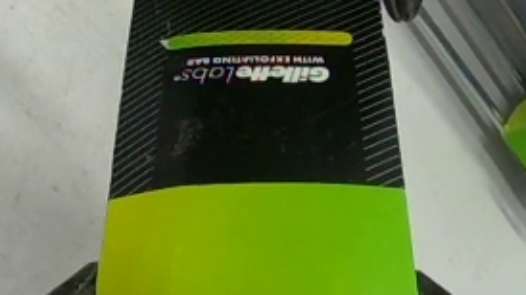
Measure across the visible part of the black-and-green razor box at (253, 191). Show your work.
Physical size ~ 4.9 cm
Endpoints: (114, 172), (405, 212)
Size in the image = sqrt((405 - 114)**2 + (212 - 172)**2) = 294 px
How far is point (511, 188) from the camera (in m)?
0.641
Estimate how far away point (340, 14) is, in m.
0.149
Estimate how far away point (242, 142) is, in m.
0.129
